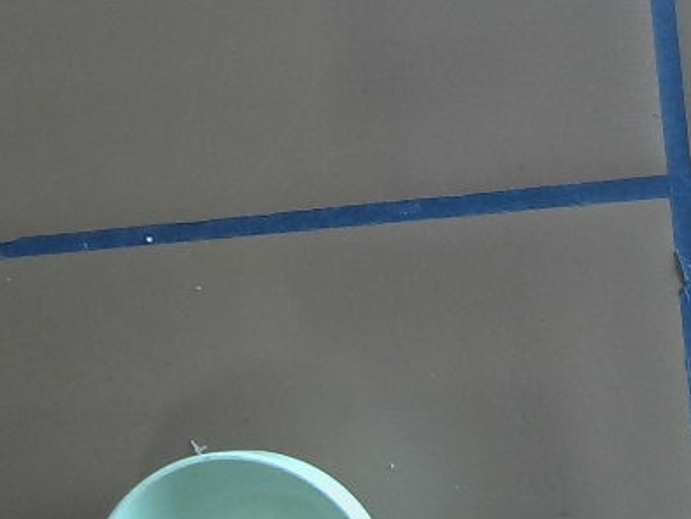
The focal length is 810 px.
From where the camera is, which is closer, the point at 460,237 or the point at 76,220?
the point at 460,237

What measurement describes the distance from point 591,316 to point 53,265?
26.8cm

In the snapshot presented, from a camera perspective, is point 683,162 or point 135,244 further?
point 135,244

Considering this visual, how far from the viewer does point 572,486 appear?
14.08 inches

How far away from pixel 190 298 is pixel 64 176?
93 millimetres

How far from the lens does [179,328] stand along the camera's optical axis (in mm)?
408

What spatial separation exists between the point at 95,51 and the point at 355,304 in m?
0.186

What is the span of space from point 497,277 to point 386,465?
10.1 centimetres

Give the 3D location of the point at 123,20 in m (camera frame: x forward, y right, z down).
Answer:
(0.412, -0.112, -0.121)

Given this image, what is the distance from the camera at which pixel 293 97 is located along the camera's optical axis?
15.27 inches

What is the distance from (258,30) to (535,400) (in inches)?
8.59

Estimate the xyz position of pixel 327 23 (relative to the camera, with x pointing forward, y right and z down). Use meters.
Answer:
(0.382, -0.009, -0.113)

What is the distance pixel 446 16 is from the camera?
366 mm

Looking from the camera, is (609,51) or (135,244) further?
(135,244)

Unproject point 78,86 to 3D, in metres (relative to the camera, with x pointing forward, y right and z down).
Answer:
(0.420, -0.136, -0.089)

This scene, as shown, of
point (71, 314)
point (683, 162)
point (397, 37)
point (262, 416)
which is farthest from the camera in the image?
point (71, 314)

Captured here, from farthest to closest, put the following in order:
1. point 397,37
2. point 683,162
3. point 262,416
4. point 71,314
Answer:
point 71,314, point 262,416, point 397,37, point 683,162

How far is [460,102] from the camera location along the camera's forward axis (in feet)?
1.199

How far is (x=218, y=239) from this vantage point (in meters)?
0.401

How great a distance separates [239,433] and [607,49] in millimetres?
249

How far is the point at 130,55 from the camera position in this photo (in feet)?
1.350

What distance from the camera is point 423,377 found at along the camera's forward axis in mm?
375

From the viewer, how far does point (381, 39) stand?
0.375 metres
